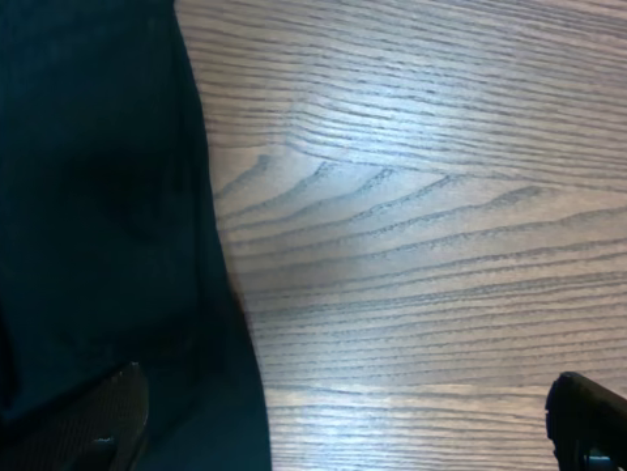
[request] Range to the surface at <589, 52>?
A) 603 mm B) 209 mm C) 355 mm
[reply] B) 209 mm
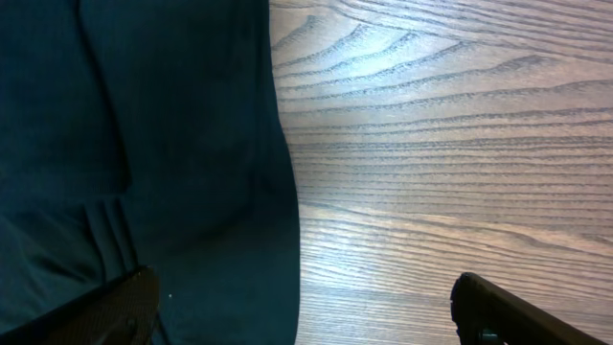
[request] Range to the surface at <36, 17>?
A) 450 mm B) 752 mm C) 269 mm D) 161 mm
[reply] D) 161 mm
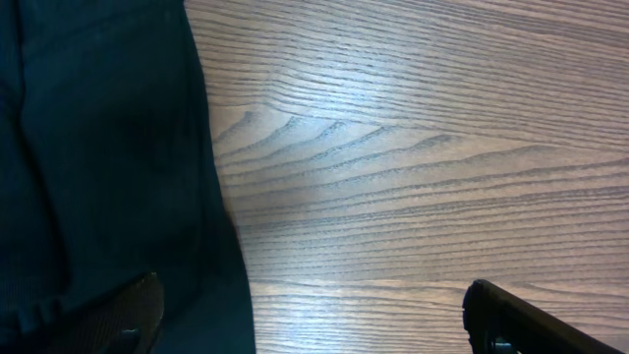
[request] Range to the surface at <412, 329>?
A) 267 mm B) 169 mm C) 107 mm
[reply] A) 267 mm
